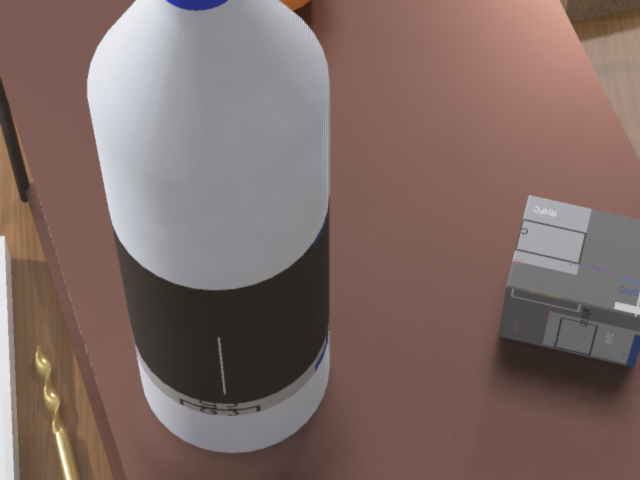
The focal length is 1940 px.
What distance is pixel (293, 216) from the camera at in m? 0.728
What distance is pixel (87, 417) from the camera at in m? 1.165
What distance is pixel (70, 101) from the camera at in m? 0.983
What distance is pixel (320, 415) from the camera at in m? 0.895
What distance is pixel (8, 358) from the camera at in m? 1.154
